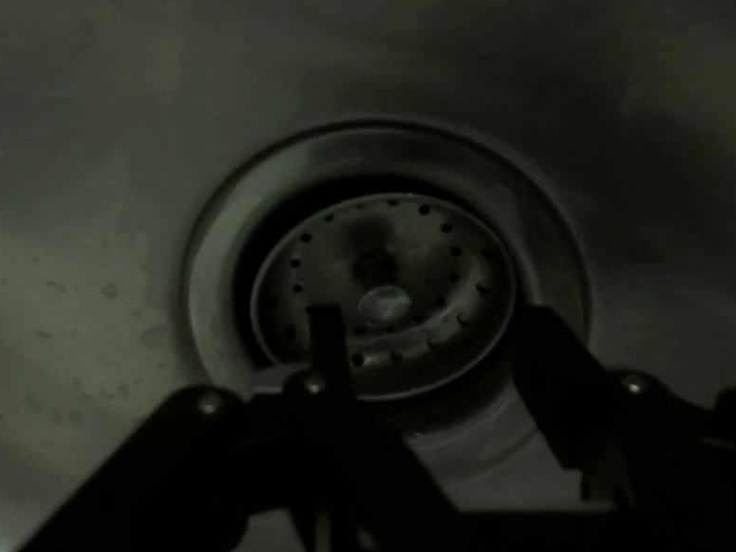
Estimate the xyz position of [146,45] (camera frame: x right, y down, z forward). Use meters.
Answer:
(-0.057, -0.059, 0.172)

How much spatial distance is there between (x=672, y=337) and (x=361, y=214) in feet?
0.298

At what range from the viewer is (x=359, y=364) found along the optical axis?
8.77 inches

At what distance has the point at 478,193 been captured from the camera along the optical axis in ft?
0.614

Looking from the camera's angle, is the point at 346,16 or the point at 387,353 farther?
the point at 387,353

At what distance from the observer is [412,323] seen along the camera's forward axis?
21.6cm

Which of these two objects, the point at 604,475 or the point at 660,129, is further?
the point at 660,129

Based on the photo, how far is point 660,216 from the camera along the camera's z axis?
0.183 m

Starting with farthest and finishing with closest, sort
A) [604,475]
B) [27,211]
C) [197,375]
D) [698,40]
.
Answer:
[197,375], [27,211], [698,40], [604,475]

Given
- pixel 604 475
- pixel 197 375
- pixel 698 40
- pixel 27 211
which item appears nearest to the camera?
pixel 604 475

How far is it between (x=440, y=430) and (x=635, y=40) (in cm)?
12.3

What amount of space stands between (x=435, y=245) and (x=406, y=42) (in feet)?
0.196

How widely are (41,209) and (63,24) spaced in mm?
53

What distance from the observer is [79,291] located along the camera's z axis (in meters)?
0.203

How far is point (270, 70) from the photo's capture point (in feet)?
0.568

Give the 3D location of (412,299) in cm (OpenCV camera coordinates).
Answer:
(1.3, 0.7, 21.3)

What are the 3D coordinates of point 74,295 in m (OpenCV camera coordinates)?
(-0.090, 0.006, 0.204)

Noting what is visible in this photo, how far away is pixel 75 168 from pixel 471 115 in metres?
0.108

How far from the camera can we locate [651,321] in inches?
7.71

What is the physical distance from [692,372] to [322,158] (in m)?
0.118

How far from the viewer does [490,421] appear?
0.715 feet

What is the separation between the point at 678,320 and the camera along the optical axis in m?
0.195

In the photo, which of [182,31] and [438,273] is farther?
[438,273]
